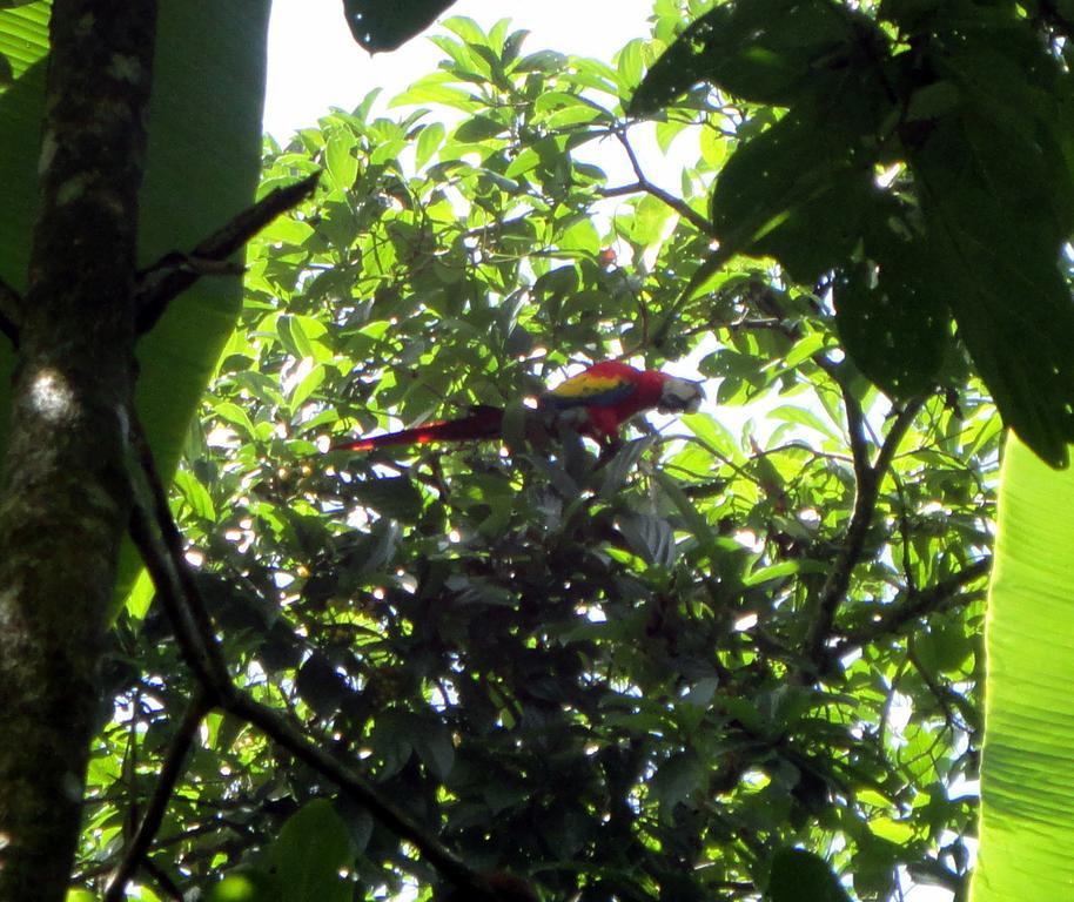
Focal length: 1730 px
Operator: Let me know the length of the scarlet macaw.
Robot: Around 0.80 meters, longest side.
Operator: Tell me the width of the dark shaded leaf at (894, 311) in the real world.
Robot: Somewhere near 0.11 meters.
Operator: Depth comparison between the dark shaded leaf at (894, 311) and the scarlet macaw: which is farther?
Robot: The scarlet macaw is the more distant one.
